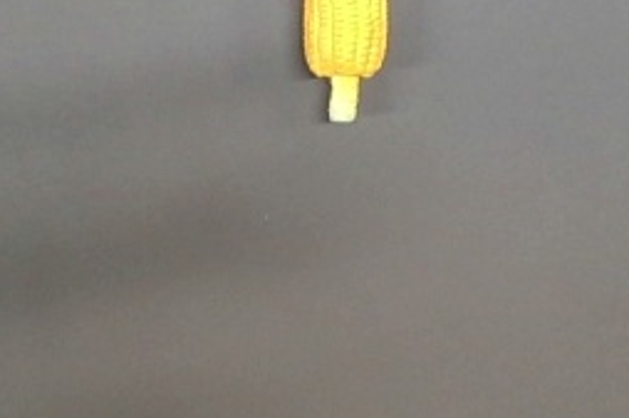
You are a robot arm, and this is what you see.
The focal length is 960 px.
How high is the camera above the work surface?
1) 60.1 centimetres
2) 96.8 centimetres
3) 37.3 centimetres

1

